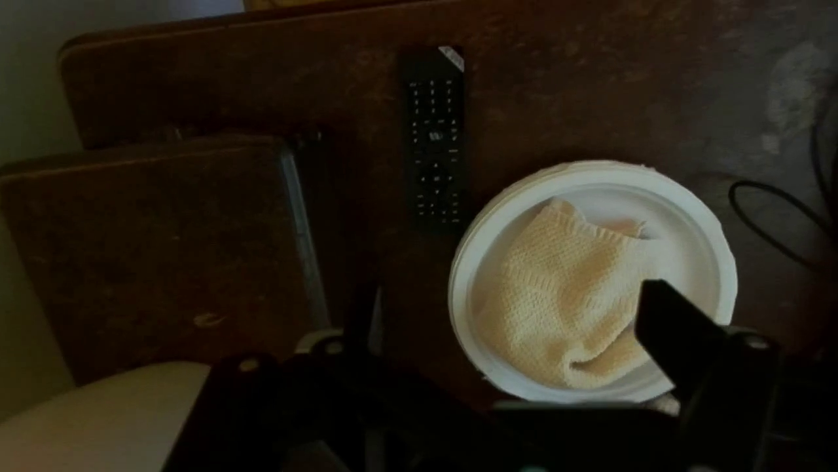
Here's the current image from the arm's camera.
- Suppose the white plate at x=618, y=192 and a cup placed at the exact middle of the image trade positions. Which way does the cup travel, right or left?
= right
- Suppose the picture is rotated 270 degrees clockwise. Is the cream cloth at x=557, y=315 then in the top or bottom half?
= top
